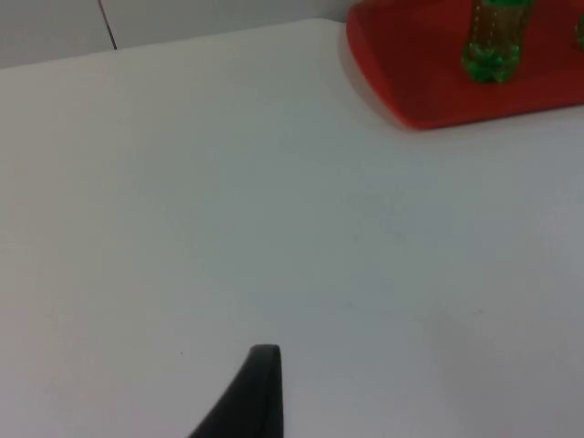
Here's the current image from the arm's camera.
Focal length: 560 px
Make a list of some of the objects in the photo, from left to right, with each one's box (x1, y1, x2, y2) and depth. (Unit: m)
- red tray: [347, 0, 584, 129], 0.689 m
- green plastic bottle: [462, 0, 534, 82], 0.608 m

